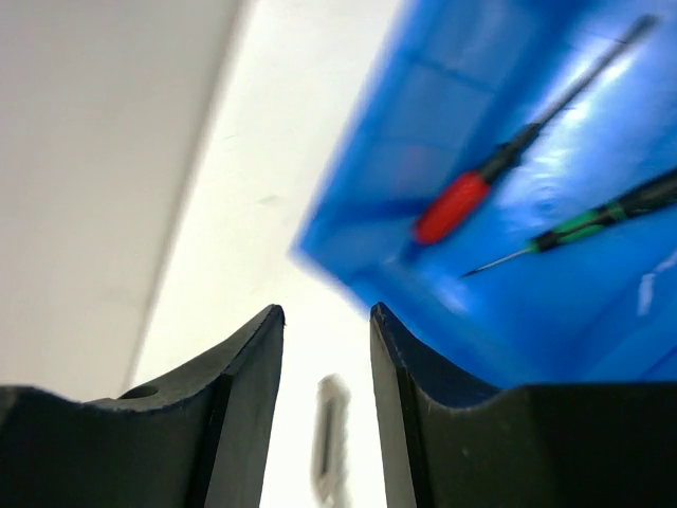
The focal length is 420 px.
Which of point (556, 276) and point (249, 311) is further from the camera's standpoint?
point (249, 311)

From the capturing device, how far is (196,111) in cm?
42.1

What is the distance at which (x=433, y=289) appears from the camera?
302 millimetres

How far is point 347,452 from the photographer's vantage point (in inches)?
15.01

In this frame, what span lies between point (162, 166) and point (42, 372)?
1.003 ft

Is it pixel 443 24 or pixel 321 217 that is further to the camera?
pixel 321 217

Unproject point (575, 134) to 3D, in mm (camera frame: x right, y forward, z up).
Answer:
(133, 234, 69)

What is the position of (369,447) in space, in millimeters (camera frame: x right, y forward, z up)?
(25, 365, -166)

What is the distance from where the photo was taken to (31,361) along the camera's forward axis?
487 millimetres

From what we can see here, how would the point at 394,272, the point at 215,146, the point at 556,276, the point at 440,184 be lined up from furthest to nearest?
1. the point at 215,146
2. the point at 394,272
3. the point at 440,184
4. the point at 556,276

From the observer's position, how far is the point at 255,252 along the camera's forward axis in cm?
42.2

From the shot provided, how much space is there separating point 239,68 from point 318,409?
33.3 cm

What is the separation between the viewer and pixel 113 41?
33.3 cm

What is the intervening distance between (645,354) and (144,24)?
0.424m

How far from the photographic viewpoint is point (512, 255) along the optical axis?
26.5 cm

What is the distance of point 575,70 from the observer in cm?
23.0

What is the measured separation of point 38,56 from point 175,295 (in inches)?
11.64

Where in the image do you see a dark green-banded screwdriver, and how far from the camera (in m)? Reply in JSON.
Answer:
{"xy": [592, 219], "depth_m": 0.230}
